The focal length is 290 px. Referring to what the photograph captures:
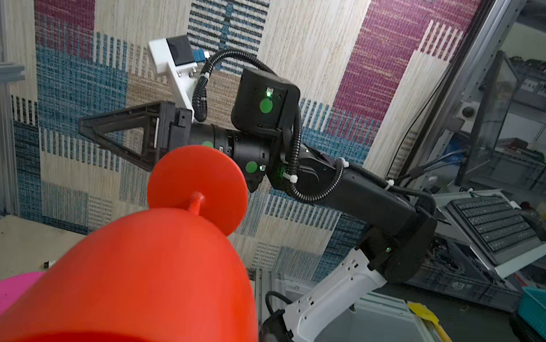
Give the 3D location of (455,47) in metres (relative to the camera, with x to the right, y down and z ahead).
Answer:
(0.406, -0.256, 0.690)

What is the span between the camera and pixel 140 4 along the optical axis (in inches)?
24.52

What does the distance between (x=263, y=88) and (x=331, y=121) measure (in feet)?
1.412

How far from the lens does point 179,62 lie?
1.064 feet

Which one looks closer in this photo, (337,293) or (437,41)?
(337,293)

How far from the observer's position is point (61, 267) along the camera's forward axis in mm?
72

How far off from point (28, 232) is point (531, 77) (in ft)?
8.124

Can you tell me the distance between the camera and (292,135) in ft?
1.176

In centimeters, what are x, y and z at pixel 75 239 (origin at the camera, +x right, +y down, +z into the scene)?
(-53.6, 17.5, 75.3)

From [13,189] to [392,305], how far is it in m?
1.166

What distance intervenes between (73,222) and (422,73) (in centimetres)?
100.4

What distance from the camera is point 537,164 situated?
2.034m

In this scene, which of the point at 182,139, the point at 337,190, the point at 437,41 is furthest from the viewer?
the point at 437,41

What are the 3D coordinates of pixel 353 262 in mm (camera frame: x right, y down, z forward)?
(141, 153, 524)

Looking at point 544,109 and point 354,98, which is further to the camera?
point 544,109

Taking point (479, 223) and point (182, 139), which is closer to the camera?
point (182, 139)

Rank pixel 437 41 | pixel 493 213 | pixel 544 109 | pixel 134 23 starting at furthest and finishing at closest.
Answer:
pixel 544 109 → pixel 493 213 → pixel 437 41 → pixel 134 23

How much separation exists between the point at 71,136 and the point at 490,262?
100.3 cm

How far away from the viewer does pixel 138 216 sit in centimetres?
9.6

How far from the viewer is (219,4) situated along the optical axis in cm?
62.7

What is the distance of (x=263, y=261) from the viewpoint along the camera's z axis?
2.905ft

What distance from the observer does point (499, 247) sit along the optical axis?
65.5cm

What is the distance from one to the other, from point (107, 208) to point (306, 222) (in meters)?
0.573
